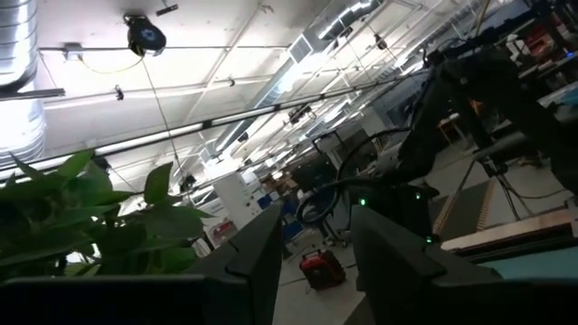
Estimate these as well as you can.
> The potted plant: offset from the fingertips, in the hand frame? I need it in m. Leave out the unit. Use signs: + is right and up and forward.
(-0.122, -0.017, 0.025)
